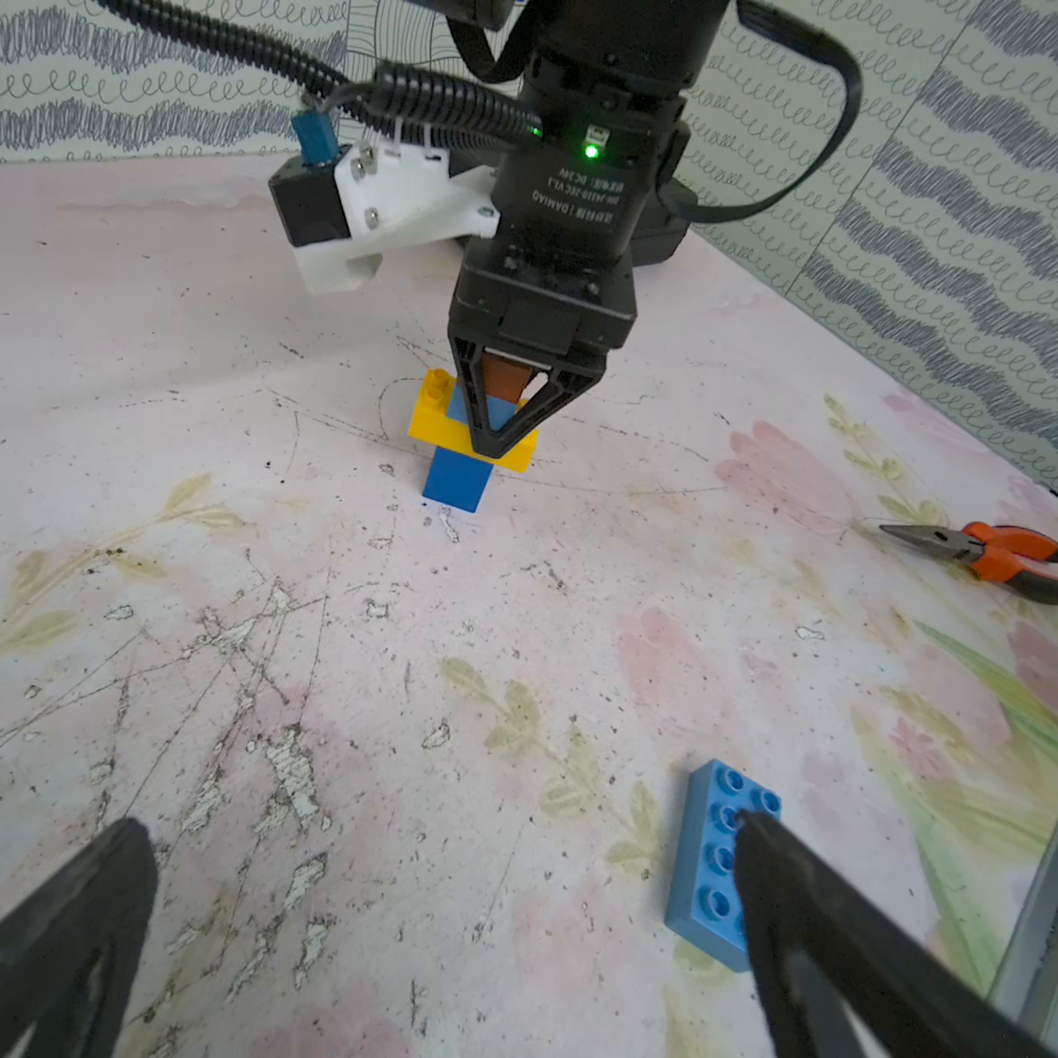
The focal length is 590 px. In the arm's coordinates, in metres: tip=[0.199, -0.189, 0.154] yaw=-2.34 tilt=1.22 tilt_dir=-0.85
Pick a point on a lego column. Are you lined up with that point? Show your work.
Lego column: pixel (457, 481)
Where the gripper would land if lowered straight down: (352, 978)
Offset right in the image ≈ 0.034 m
Offset up in the image ≈ 0.205 m
Image right, in the arm's axes = (cos(yaw), sin(yaw)) = (cos(-2.34), sin(-2.34)) = (-0.696, -0.718)
Image up, in the arm's axes = (-sin(yaw), cos(yaw)) = (0.718, -0.696)
Move = offset right * image right + offset up * image up = 0.034 * (-0.696, -0.718) + 0.205 * (0.718, -0.696) = (0.124, -0.167) m
Goal = tip + move = (0.199, -0.189) + (0.124, -0.167) = (0.323, -0.356) m
Distance to move = sqrt(0.124^2 + (-0.167)^2) = 0.208 m
Lined up (within 0.02 m)? 0.208 >= 0.02, so no
